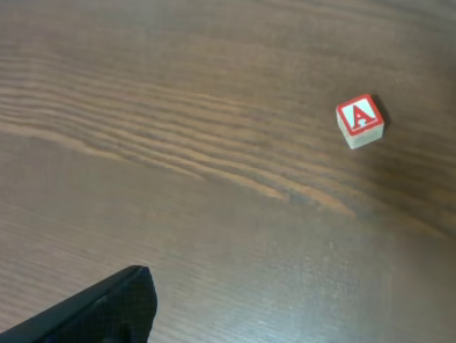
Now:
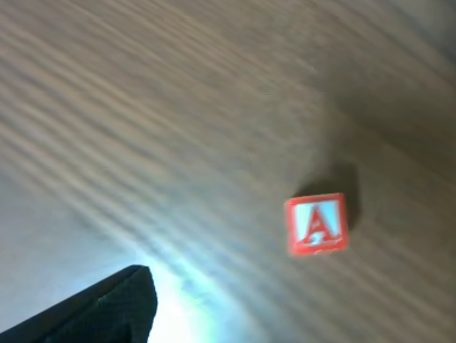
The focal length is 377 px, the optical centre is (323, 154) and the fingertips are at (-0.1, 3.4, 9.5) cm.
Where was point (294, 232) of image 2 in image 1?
[347, 123]
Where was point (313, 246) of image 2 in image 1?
[361, 128]
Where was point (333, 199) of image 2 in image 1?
[364, 98]
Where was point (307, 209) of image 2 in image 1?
[349, 108]
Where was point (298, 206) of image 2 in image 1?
[343, 108]
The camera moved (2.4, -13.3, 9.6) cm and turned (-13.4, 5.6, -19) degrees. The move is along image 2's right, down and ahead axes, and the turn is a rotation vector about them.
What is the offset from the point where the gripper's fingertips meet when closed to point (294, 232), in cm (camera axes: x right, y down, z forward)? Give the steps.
Match in image 1: (347, 123)
Lens distortion: small
With the camera's turn undone = (347, 123) rotated by (13.4, -5.6, 19) degrees = (335, 37)
Disparity in y = 37 - 232 = -195 px
Pixels from centre = 37 - 154 = -117 px
Depth = (focal length · move down - pixels from centre · move ahead) / disparity = (377 · (-13.3) - (-117) · 9.6) / (-195) = (-5014.1 - (-1123.2)) / (-195) = -3890.9 / (-195) = 20.0 cm
Right of the camera = (x - centre x) · depth / focal length = (294 - 323) · 20.0 / 377 = -1.5 cm
Down from the camera = (y - centre y) · depth / focal length = (232 - 154) · 20.0 / 377 = 4.1 cm
From the fingertips = (right, down, depth) - fingertips = (-1.5, 4.1, 20.0) - (-0.1, 3.4, 9.5) = (-1.4, 0.7, 10.5) cm
Between the fingers? no
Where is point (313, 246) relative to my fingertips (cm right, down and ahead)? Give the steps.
Match in image 1: (361, 128)
Lens distortion: small
With the camera's turn undone = (361, 128) rotated by (13.4, -5.6, 19) degrees = (347, 47)
Disparity in y = 47 - 246 = -199 px
Pixels from centre = 47 - 154 = -107 px
Depth = (focal length · move down - pixels from centre · move ahead) / disparity = (377 · (-13.3) - (-107) · 9.6) / (-199) = (-5014.1 - (-1027.2)) / (-199) = -3986.9 / (-199) = 20.0 cm
Right of the camera = (x - centre x) · depth / focal length = (313 - 323) · 20.0 / 377 = -0.5 cm
Down from the camera = (y - centre y) · depth / focal length = (246 - 154) · 20.0 / 377 = 4.9 cm
From the fingertips = (right, down, depth) - fingertips = (-0.5, 4.9, 20.0) - (-0.1, 3.4, 9.5) = (-0.4, 1.5, 10.5) cm
Between the fingers? no
